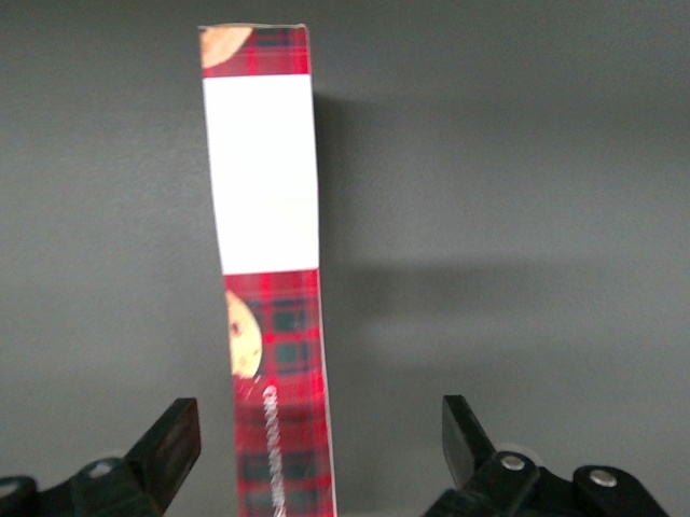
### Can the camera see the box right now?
yes

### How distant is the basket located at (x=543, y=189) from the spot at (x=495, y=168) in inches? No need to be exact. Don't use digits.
basket not visible

